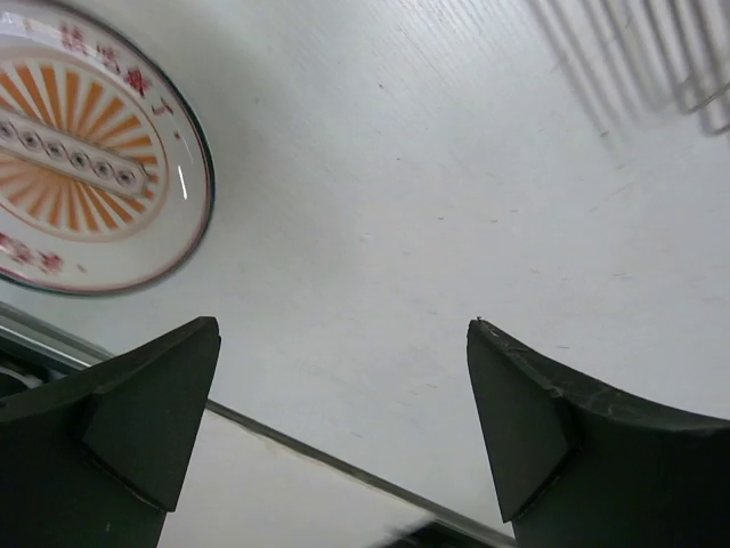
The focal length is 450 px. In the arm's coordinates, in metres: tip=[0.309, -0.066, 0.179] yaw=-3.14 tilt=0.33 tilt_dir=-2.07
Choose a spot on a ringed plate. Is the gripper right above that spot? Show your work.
Ringed plate: at (107, 187)
Going straight down, the gripper lands at: (307, 155)
Gap right in the image ≈ -0.125 m
Gap up in the image ≈ -0.010 m
Image right, in the arm's axes = (cos(yaw), sin(yaw)) = (cos(-3.14), sin(-3.14)) = (-1.000, -0.002)
Image up, in the arm's axes = (-sin(yaw), cos(yaw)) = (0.002, -1.000)
Move = gap right · image right + gap up · image up = -0.125 · (-1.000, -0.002) + (-0.010) · (0.002, -1.000) = (0.125, 0.010) m
New position = tip + move = (0.309, -0.066) + (0.125, 0.010) = (0.434, -0.056) m
Length of the move = √(0.125² + 0.010²) = 0.125 m
Lined up (within 0.02 m)? 0.125 ≥ 0.02, so no
